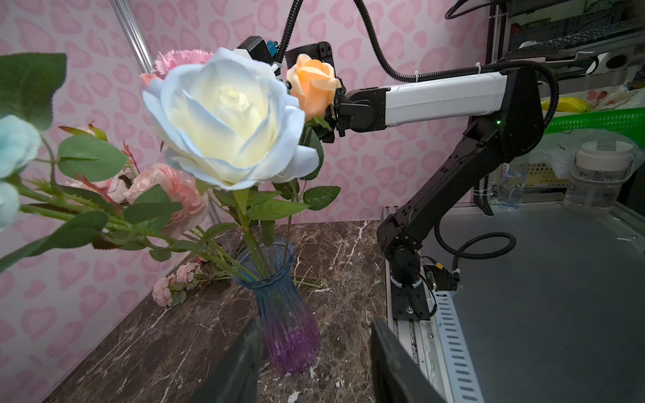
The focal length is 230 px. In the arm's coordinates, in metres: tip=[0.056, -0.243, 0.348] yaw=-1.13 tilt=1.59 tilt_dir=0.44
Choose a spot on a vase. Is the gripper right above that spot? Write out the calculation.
Vase: at (292, 333)
Where the gripper would land: below the picture
Gap right in the picture ≈ -0.094 m
Gap up in the picture ≈ 0.190 m
Picture right, in the arm's axes = (cos(yaw), sin(yaw)) = (cos(-1.13), sin(-1.13)) = (0.427, -0.904)
Picture up, in the arm's axes = (-sin(yaw), cos(yaw)) = (0.904, 0.427)
Move = gap right * picture right + gap up * picture up = -0.094 * (0.427, -0.904) + 0.190 * (0.904, 0.427) = (0.132, 0.166) m
New position = tip + move = (0.056, -0.243) + (0.132, 0.166) = (0.188, -0.077) m
Distance to move = sqrt(0.132^2 + 0.166^2) = 0.212 m
Lined up (within 0.02 m)? 0.212 >= 0.02, so no
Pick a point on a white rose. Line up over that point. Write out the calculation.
White rose: at (227, 114)
Where the gripper would land: below the picture
Gap right in the picture ≈ -0.025 m
Gap up in the picture ≈ 0.050 m
Picture right, in the arm's axes = (cos(yaw), sin(yaw)) = (cos(-1.13), sin(-1.13)) = (0.427, -0.904)
Picture up, in the arm's axes = (-sin(yaw), cos(yaw)) = (0.904, 0.427)
Move = gap right * picture right + gap up * picture up = -0.025 * (0.427, -0.904) + 0.050 * (0.904, 0.427) = (0.035, 0.044) m
New position = tip + move = (0.056, -0.243) + (0.035, 0.044) = (0.091, -0.199) m
Distance to move = sqrt(0.035^2 + 0.044^2) = 0.056 m
Lined up before the move (within 0.02 m)? 0.056 >= 0.02, so no
